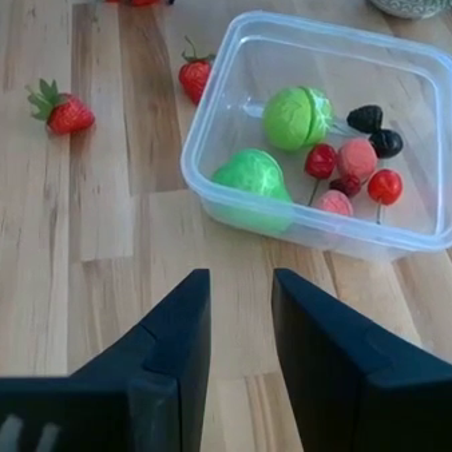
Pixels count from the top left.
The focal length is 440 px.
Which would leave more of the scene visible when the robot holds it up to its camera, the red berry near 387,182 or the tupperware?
the red berry
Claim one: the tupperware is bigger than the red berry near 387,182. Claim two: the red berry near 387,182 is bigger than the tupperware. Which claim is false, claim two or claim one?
claim two
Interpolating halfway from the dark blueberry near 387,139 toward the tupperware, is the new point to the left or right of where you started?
left
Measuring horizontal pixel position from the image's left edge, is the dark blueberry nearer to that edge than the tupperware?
no
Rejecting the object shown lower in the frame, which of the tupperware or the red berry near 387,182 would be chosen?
the tupperware
